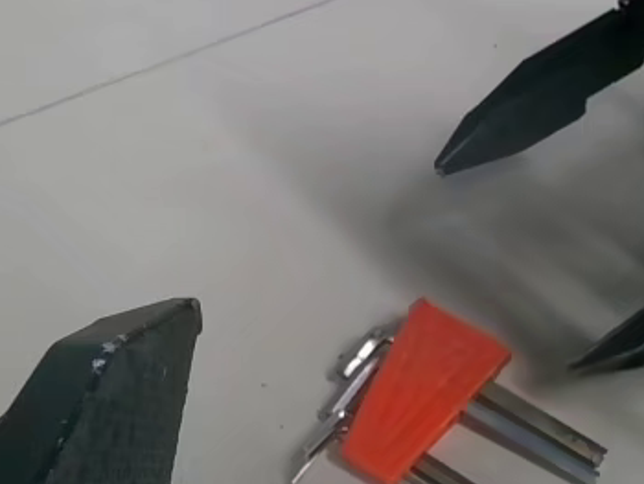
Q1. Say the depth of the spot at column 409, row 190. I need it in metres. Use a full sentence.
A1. From the lens, the spot at column 409, row 190 is about 0.251 m away.

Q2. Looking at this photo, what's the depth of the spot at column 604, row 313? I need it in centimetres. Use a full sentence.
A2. Seen from the camera, the spot at column 604, row 313 lies at a depth of 21.3 cm.

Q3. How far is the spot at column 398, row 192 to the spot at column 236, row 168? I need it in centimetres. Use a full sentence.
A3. The distance from the spot at column 398, row 192 to the spot at column 236, row 168 is 5.8 cm.

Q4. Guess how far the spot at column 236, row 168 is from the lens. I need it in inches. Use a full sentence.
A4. Looking through the camera, the spot at column 236, row 168 is about 10.3 in away.

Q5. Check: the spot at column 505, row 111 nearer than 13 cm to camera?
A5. no

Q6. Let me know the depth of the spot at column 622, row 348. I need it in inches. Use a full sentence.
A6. The spot at column 622, row 348 has a depth from the camera of 6.8 in.

